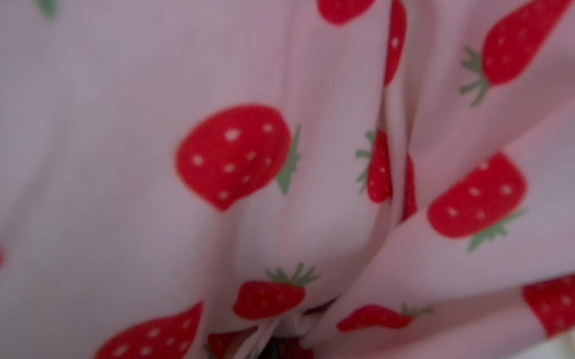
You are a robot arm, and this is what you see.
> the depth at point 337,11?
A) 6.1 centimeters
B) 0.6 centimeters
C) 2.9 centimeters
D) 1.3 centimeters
A)
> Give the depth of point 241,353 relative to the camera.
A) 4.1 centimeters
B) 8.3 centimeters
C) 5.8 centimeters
B)
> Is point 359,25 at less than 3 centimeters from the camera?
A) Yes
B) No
B)
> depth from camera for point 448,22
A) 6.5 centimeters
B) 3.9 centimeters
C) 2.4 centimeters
A)
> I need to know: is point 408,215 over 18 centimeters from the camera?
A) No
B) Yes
A)
